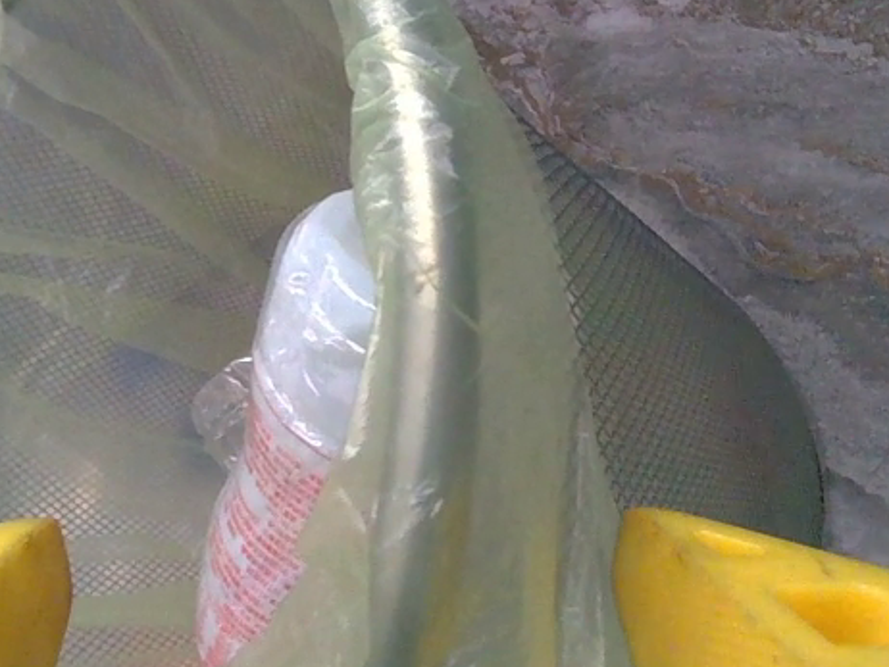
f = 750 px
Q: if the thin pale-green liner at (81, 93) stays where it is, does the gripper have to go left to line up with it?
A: Yep
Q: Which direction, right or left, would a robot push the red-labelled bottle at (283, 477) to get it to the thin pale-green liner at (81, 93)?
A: Left
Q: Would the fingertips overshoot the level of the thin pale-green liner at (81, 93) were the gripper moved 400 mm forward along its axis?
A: Yep
